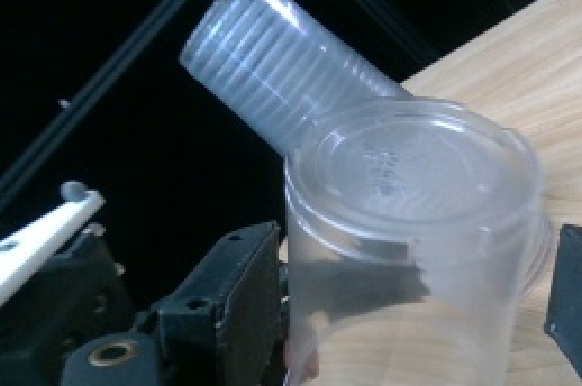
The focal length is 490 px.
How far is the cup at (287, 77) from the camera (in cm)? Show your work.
Real size ~ 5.0 cm
Endpoints: (249, 126), (326, 29)
Apparent size = sqrt((326 - 249)**2 + (126 - 29)**2) = 124 px
Distance from the camera = focal length * real size / apparent size = 490 * 5.0 / 124 = 19.8 cm
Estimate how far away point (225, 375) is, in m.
0.070
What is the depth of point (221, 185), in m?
1.082
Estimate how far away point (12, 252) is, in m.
0.148
